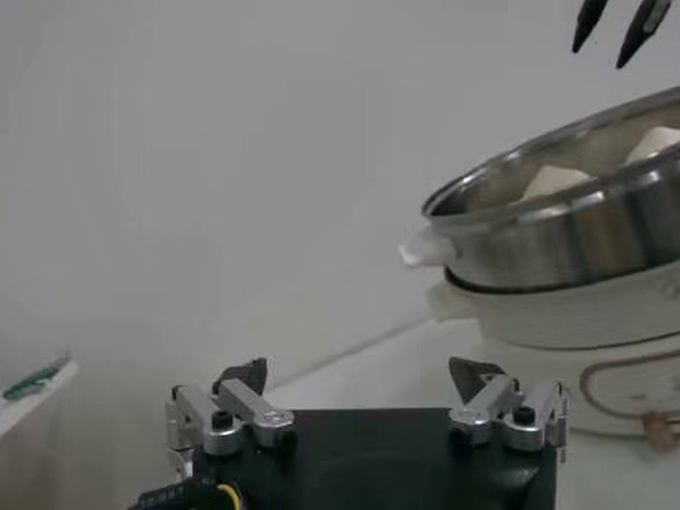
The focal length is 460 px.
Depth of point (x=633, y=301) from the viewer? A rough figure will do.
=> Estimated at 0.32 m.
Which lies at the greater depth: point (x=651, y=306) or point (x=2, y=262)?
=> It would be point (x=2, y=262).
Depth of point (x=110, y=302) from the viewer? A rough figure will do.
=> Approximately 0.74 m.
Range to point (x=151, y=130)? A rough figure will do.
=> It's roughly 0.69 m from the lens.
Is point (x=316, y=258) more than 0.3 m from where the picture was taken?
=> yes
